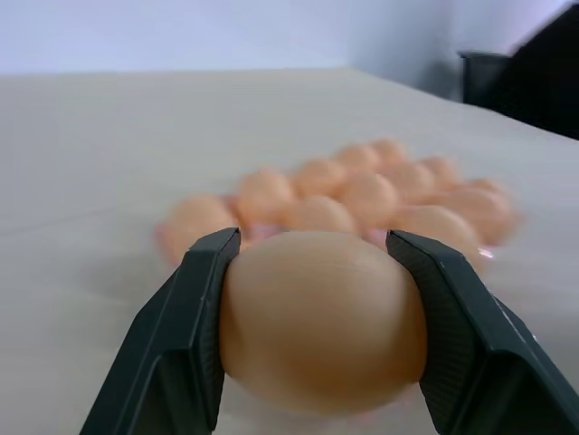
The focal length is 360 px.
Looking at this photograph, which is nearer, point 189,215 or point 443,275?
point 443,275

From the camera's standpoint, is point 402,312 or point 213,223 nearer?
point 402,312

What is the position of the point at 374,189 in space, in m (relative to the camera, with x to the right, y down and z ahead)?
(0.052, -0.018, 0.216)

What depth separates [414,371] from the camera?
0.070 m

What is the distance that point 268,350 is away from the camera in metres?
0.068

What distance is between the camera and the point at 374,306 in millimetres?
70

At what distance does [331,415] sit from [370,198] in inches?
6.13

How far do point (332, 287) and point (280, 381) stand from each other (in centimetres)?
2.1

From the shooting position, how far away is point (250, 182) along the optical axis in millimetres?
228

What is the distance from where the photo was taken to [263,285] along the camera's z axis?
7.3 cm

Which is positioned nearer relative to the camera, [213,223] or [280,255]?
[280,255]

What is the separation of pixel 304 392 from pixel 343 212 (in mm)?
139

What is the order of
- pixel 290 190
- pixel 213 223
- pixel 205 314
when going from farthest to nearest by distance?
pixel 290 190, pixel 213 223, pixel 205 314

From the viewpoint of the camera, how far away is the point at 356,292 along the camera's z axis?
0.230ft

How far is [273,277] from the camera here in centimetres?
7.3

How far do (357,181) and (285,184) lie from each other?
0.154ft

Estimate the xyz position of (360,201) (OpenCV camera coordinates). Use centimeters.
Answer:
(4.3, -1.1, 21.3)

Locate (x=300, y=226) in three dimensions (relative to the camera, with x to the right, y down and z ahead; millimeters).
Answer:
(7, 4, 190)

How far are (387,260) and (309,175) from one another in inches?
6.13

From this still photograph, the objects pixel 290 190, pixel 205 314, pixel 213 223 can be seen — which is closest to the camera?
pixel 205 314

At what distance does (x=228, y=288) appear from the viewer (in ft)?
0.249

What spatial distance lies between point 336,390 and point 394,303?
2.0cm

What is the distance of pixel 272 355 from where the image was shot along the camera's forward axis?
0.222 feet
